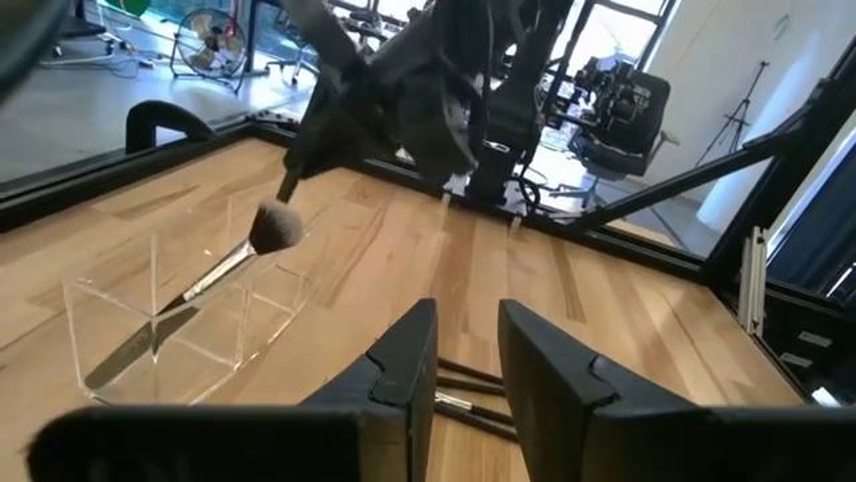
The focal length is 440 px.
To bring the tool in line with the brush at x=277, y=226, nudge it left.
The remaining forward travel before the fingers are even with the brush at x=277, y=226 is 134 millimetres.
